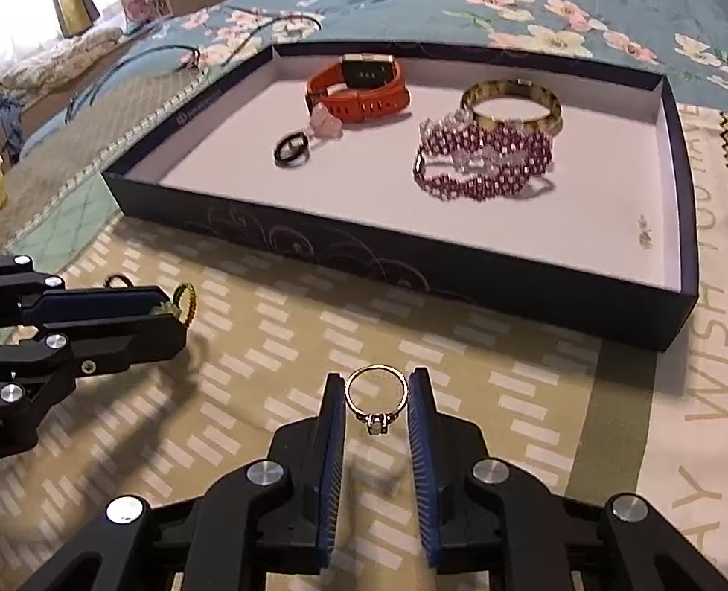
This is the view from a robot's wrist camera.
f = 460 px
What's the distance from my viewpoint to pixel (59, 68) (centimeters)? Return JSON.
=> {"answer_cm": 156.3}
How far does pixel (155, 67) lie from the point of view of this shot (centimeters)? Return JSON.
=> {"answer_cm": 74.1}
the depth at pixel (548, 562) (centimeters)? Return JSON.
=> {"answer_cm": 5.7}
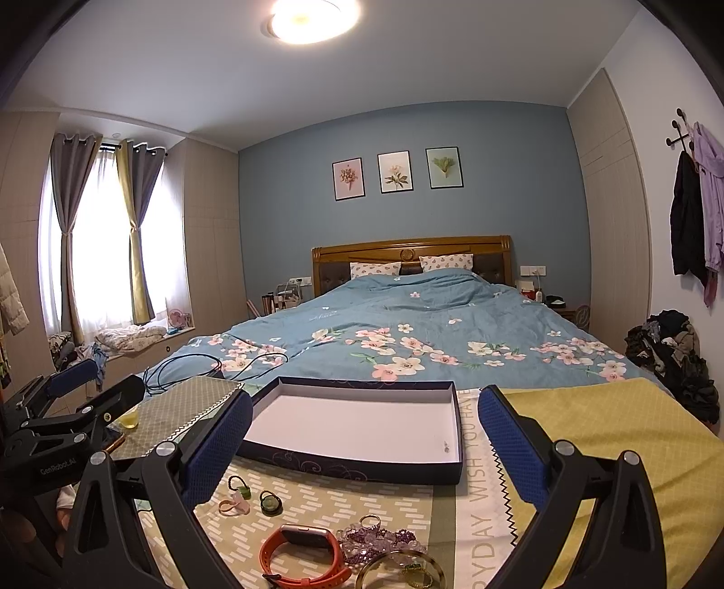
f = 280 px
What's the distance from my viewpoint to pixel (452, 200) (centimeters)? Return JSON.
=> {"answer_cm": 220.1}
How far does pixel (547, 230) lie from the point of view of this shot (centimeters)? Return JSON.
=> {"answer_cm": 199.3}
the depth at pixel (162, 181) (centimeters)? Return JSON.
=> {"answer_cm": 207.9}
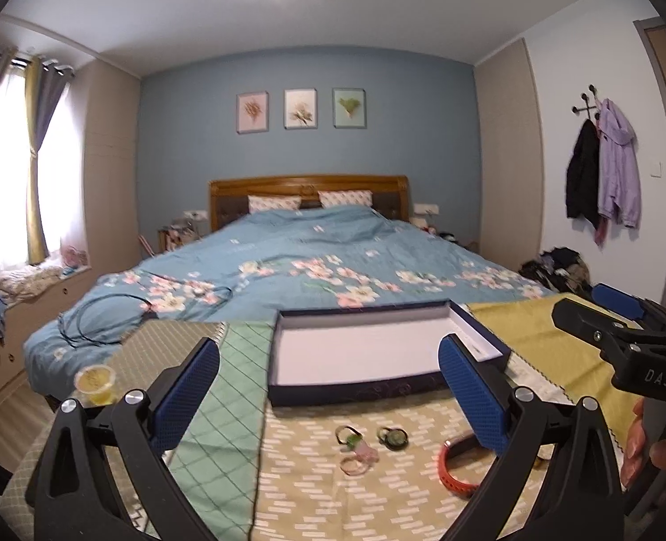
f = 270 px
What's the distance from my viewpoint to pixel (353, 447) (centimeters)? Return JSON.
=> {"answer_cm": 20.7}
How far does pixel (450, 47) lie from the point of view of this shot (centimeters)? Return JSON.
=> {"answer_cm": 179.0}
the depth at pixel (539, 104) (centimeters)? Return JSON.
=> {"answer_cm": 136.1}
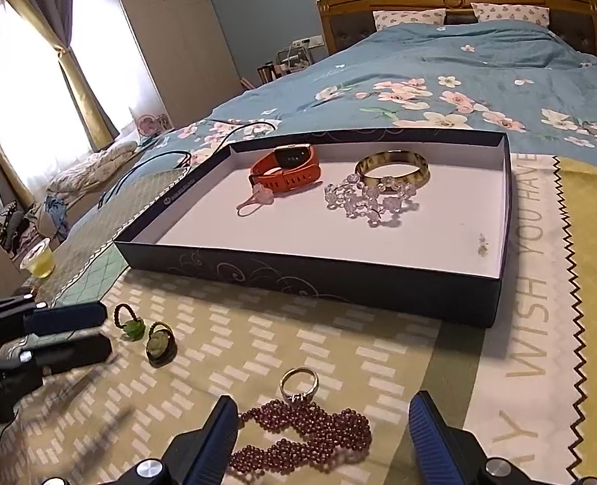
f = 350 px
What's the distance from my viewpoint to pixel (223, 179) (centimeters)? Return JSON.
=> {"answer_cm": 39.2}
How far does pixel (247, 361) lie from the point of view of this shot (centimeters)? Return JSON.
=> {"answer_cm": 17.2}
the depth at pixel (241, 105) (centimeters)? Return JSON.
=> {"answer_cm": 125.5}
